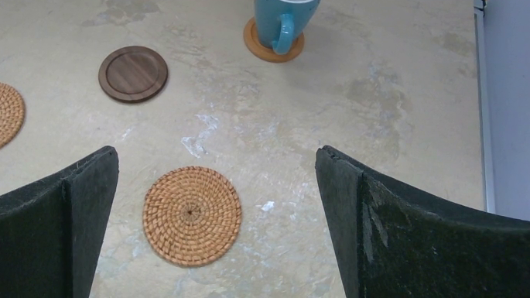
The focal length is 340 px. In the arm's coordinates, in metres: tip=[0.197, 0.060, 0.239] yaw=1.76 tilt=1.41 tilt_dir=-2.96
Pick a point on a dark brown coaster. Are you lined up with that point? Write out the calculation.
Dark brown coaster: pixel (133, 73)
Where the gripper would land if lowered straight down: (208, 241)
Error right in the picture ≈ -0.102 m
Error up in the picture ≈ 0.208 m
Picture right, in the arm's axes = (cos(yaw), sin(yaw)) = (cos(1.76), sin(1.76)) = (-0.188, 0.982)
Picture up, in the arm's axes = (-sin(yaw), cos(yaw)) = (-0.982, -0.188)
Move = error right × picture right + error up × picture up = -0.102 × (-0.188, 0.982) + 0.208 × (-0.982, -0.188) = (-0.185, -0.139) m
New position = tip + move = (0.197, 0.060) + (-0.185, -0.139) = (0.012, -0.079) m
Distance to move = √((-0.185)² + (-0.139)²) = 0.231 m
Lined up (within 0.02 m)? 0.231 ≥ 0.02, so no
